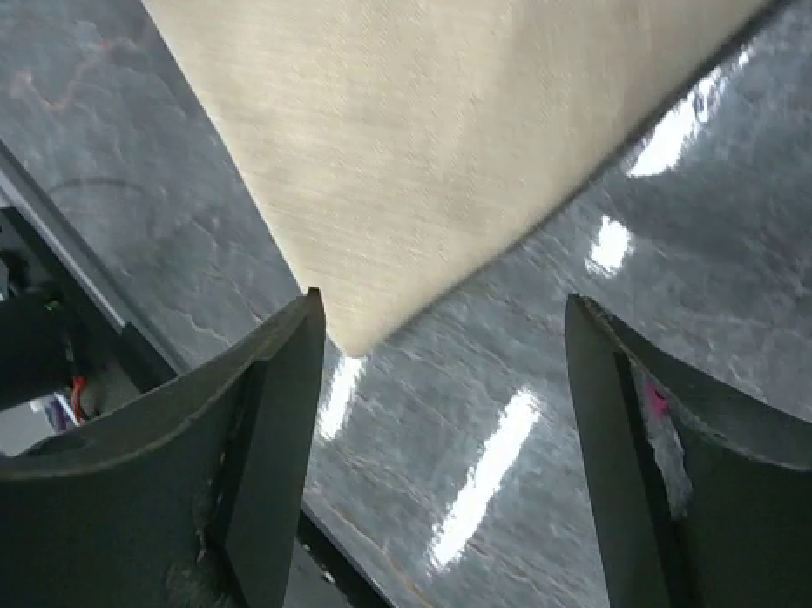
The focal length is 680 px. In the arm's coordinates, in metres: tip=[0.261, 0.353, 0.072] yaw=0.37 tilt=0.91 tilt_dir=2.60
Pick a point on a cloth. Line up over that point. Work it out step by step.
Cloth: pixel (424, 6)
Going straight down, the gripper lands at: (570, 260)
Gap right in the picture ≈ -0.041 m
Gap up in the picture ≈ 0.072 m
Picture right, in the arm's axes = (cos(yaw), sin(yaw)) = (cos(0.37), sin(0.37)) = (0.932, 0.362)
Picture up, in the arm's axes = (-sin(yaw), cos(yaw)) = (-0.362, 0.932)
Move = gap right · picture right + gap up · picture up = -0.041 · (0.932, 0.362) + 0.072 · (-0.362, 0.932) = (-0.064, 0.052) m
Target = tip + move = (0.261, 0.353) + (-0.064, 0.052) = (0.197, 0.405) m
Distance to move = √((-0.064)² + 0.052²) = 0.082 m
Lined up before moving (within 0.02 m)? 0.082 ≥ 0.02, so no
